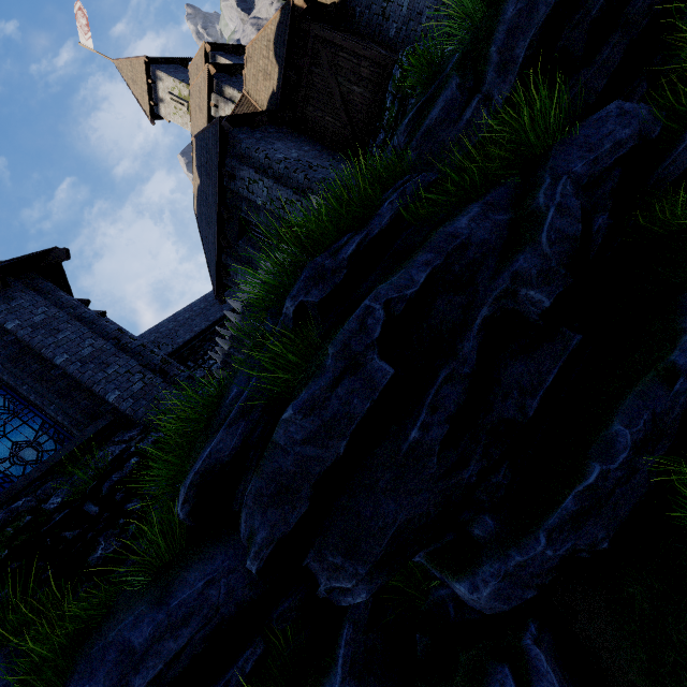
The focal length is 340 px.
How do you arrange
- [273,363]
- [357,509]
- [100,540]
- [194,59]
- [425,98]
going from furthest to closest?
[194,59], [425,98], [100,540], [273,363], [357,509]

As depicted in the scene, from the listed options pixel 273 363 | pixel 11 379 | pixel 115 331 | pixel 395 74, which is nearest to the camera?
pixel 273 363

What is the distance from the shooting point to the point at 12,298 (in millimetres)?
8039

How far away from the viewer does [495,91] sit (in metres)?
4.39

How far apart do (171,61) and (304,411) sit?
3347cm

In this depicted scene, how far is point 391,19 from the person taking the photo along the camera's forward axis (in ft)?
40.2

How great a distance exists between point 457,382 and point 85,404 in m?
7.57

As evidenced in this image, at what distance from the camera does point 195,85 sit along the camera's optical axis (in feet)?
59.0

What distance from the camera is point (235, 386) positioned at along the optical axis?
4.11 metres

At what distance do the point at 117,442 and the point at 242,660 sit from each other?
468 centimetres

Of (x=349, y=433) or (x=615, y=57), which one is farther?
(x=615, y=57)

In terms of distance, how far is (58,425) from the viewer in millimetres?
7027

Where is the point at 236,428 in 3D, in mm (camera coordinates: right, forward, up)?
(-1207, 3883, -965)

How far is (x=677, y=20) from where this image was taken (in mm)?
4000

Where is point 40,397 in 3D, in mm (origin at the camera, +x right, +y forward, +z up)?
(-6131, 6945, -1096)

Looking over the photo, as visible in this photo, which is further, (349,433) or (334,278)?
(334,278)

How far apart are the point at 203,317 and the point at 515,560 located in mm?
25578

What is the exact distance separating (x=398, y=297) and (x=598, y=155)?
2.82m

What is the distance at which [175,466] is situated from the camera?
4.77m

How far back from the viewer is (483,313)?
10.6ft

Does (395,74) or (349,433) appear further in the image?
(395,74)

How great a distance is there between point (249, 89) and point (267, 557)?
16.9 metres

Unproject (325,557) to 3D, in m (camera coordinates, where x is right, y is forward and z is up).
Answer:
(-0.18, 3.46, -2.16)
